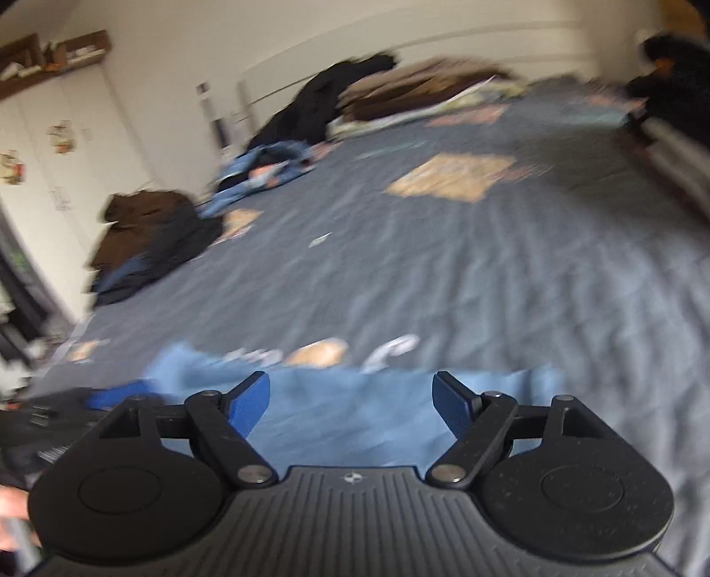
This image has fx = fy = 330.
What's the distance to the point at (367, 181) from the camera position (metres)? Format: JSON Answer: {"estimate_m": 0.62}
In terms of distance to the camera, which is greater: the point at (233, 266) or the point at (124, 98)? Format: JSON Answer: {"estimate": "point at (124, 98)"}
Estimate the distance from the camera to the point at (461, 166). In metres, please. Format: JSON Answer: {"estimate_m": 0.53}
What depth would a depth sensor at the camera report for the point at (258, 33) (metres)? Format: JSON Answer: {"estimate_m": 1.25}
Length of the straight line joining the point at (151, 81) and the point at (367, 181) (metres)? Format: JSON Answer: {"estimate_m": 2.04}
What's the depth of the point at (151, 81) in this frame (metres)? Format: JSON Answer: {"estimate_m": 1.53}
Depth reading at the point at (83, 162) (metres)? Format: JSON Answer: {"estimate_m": 1.51}
